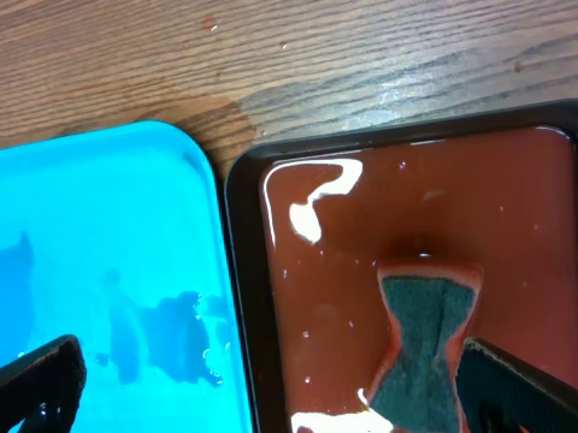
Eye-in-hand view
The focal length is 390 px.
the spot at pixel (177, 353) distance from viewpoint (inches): 11.1
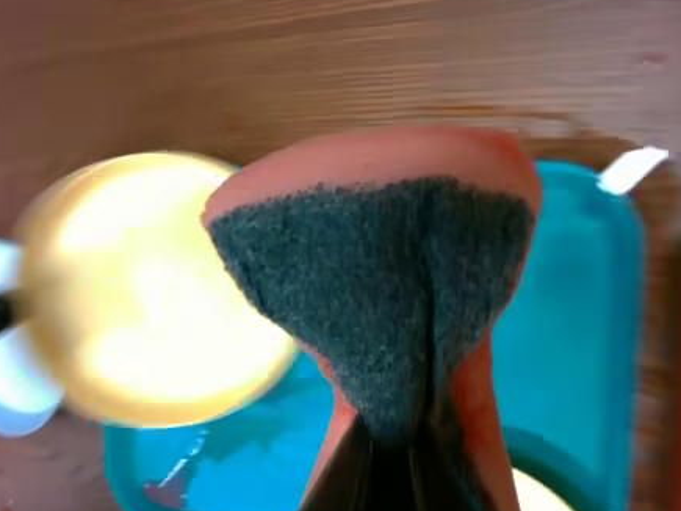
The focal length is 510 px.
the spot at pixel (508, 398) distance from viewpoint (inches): 12.3
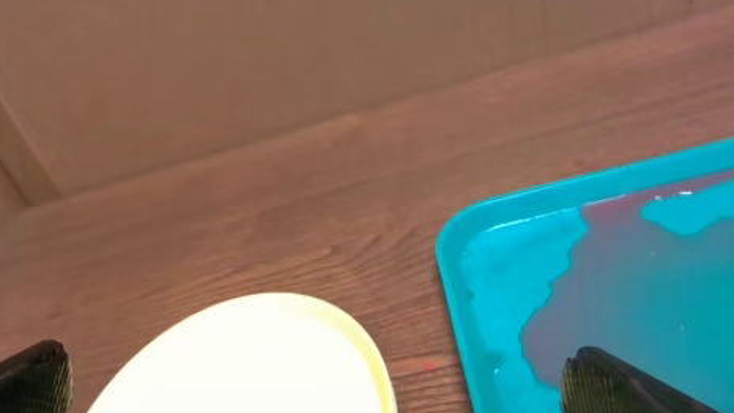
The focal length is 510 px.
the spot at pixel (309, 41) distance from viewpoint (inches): 22.7
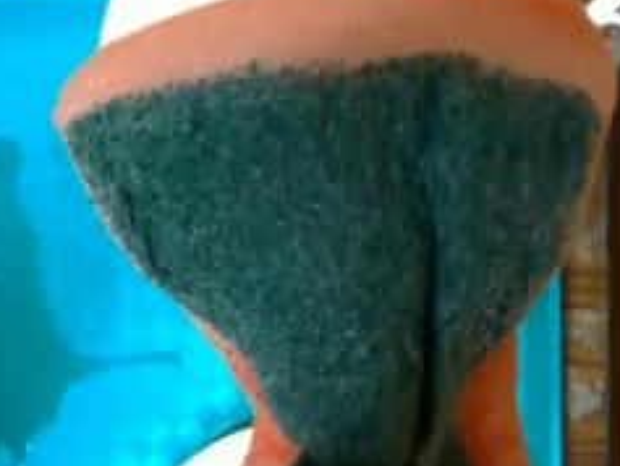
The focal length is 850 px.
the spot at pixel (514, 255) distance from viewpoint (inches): 3.4
